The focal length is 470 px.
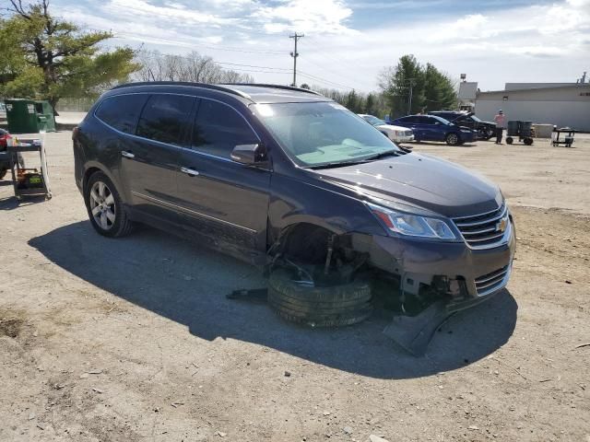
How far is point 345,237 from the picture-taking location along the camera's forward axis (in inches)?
143

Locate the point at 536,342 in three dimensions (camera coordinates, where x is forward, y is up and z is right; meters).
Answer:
(3.65, -0.94, 1.88)

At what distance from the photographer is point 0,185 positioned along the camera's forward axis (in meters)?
9.16

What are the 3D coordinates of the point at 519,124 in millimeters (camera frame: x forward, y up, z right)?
(27312, 5607, 13064)

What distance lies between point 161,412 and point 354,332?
1589mm

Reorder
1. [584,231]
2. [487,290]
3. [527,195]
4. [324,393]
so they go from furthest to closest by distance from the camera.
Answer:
[527,195] → [584,231] → [487,290] → [324,393]

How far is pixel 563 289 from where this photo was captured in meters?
4.61

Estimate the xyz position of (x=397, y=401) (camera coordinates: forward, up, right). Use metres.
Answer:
(2.92, -1.12, 0.64)

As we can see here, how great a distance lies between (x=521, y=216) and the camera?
7539mm

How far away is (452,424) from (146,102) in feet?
14.6

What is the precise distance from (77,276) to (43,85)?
29.8m

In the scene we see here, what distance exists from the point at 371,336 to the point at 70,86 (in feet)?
105

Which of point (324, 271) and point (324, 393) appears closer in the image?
point (324, 393)

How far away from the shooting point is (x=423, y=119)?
2650cm

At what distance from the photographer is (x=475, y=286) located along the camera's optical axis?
3547mm

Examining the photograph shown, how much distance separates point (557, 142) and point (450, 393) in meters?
27.2

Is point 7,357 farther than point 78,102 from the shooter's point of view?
No

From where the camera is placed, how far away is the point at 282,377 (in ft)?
10.3

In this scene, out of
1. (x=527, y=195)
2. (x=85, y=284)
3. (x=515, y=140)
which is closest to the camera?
(x=85, y=284)

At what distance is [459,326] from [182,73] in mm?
53973

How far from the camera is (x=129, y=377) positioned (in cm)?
311

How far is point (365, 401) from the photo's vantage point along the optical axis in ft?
9.52

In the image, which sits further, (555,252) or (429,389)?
(555,252)
